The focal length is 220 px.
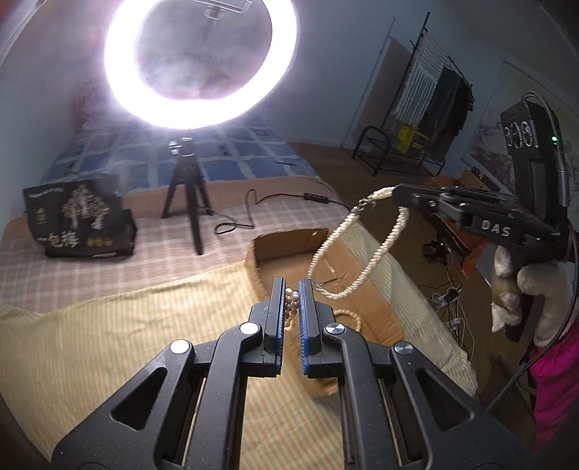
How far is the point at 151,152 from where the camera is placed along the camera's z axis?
2.007 feet

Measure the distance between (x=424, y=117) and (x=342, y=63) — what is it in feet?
3.462

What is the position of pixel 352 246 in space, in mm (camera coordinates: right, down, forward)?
(145, 43, 504)

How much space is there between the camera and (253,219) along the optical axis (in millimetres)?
487

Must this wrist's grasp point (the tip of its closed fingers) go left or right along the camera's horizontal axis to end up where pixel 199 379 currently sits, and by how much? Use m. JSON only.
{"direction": "left", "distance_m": 0.032}

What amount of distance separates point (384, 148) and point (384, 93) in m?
0.734

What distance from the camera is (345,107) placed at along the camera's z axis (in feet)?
6.134

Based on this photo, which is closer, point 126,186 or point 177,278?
point 177,278

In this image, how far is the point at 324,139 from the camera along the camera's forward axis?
2.058m

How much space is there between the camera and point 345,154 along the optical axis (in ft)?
6.741

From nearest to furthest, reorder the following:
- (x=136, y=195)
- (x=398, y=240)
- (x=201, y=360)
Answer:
(x=201, y=360), (x=136, y=195), (x=398, y=240)

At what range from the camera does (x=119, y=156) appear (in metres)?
0.548

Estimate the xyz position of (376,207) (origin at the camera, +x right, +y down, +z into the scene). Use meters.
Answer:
(0.597, -0.140, 1.450)

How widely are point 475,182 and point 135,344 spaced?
2.140m

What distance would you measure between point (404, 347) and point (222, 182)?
56.8 centimetres

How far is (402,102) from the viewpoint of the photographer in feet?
5.066

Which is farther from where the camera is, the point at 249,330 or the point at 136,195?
the point at 136,195

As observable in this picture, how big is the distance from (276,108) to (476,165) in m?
2.820

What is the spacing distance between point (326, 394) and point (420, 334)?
27.8 cm

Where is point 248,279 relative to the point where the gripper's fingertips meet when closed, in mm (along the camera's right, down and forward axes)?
(-71, 53, 238)

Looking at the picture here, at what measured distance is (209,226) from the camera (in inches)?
17.31

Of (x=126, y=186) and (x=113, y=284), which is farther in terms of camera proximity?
(x=126, y=186)

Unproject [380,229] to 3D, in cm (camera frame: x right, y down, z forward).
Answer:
(54.1, 0.8, 126.6)

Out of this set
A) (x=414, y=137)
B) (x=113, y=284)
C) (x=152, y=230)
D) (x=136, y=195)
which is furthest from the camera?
(x=414, y=137)

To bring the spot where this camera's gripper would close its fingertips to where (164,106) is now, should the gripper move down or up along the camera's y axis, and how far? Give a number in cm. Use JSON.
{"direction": "up", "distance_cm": 19.6}

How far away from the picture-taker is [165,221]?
411mm

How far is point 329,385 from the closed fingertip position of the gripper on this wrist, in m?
0.234
